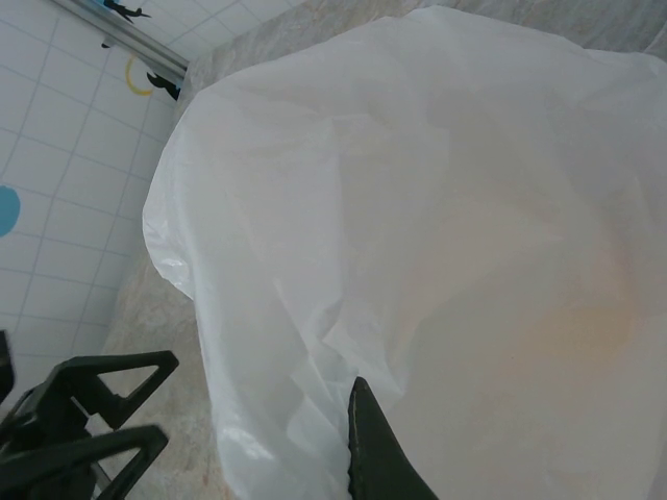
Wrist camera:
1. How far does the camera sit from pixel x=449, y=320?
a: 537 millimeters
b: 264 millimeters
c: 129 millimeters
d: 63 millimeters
b: 264 millimeters
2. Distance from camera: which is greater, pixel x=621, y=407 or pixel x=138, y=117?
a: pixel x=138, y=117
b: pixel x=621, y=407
a: pixel x=138, y=117
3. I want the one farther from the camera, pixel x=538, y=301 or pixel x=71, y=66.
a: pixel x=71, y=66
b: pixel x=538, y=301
a: pixel x=71, y=66
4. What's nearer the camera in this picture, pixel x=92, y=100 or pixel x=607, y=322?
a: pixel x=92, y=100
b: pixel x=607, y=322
b: pixel x=607, y=322
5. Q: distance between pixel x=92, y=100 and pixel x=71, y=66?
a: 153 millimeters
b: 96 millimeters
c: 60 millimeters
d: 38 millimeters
c: 60 millimeters
